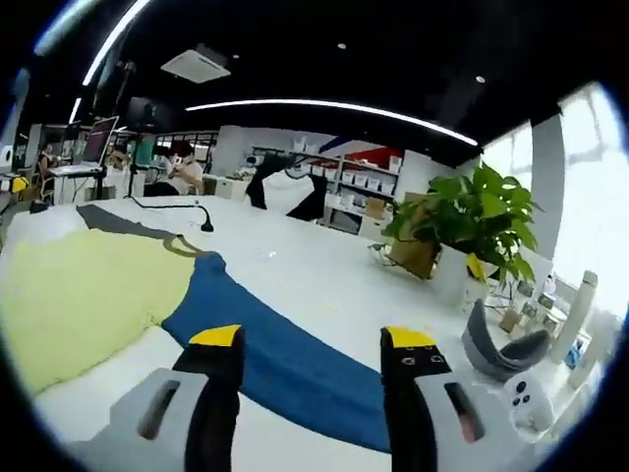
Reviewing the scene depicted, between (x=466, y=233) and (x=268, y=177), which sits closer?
(x=466, y=233)

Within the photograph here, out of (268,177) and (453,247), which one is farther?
(268,177)

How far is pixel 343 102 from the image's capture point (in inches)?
130.53

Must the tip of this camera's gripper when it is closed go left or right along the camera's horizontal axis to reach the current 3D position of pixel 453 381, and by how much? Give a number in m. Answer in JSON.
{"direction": "right", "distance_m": 0.042}

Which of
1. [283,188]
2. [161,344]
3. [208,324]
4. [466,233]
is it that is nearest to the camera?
[161,344]

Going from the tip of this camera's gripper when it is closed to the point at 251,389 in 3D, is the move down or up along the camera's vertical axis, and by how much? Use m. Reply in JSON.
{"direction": "down", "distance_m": 0.076}

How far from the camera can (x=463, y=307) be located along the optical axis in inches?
13.92

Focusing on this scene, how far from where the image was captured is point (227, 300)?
25.1 cm

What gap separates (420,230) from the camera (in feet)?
1.575

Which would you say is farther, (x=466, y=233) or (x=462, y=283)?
(x=462, y=283)

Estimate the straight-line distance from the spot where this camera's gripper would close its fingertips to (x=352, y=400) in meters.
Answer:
0.099

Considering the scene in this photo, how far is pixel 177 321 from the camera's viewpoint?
0.580 feet

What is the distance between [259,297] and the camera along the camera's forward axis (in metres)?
0.288

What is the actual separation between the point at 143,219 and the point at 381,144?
5.342 meters

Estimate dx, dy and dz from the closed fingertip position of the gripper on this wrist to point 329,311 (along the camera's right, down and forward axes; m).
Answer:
(0.016, 0.060, 0.172)

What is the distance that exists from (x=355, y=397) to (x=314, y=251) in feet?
1.479

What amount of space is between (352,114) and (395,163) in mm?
1564

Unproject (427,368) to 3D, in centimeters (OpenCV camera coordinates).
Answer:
(4.9, 5.6, 6.4)

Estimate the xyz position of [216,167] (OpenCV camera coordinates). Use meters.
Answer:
(-3.063, -2.170, 5.932)

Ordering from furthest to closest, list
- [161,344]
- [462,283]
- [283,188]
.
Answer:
[283,188]
[462,283]
[161,344]

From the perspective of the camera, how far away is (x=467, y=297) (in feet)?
1.149

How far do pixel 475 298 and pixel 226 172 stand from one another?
21.686 feet

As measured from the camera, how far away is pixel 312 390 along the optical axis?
14.7 centimetres

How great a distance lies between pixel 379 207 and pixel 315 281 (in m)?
2.626

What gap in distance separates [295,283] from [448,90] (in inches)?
124.64

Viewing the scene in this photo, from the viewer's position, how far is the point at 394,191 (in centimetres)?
458.6

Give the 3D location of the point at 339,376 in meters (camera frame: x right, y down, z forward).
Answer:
(0.028, 0.141, 0.172)
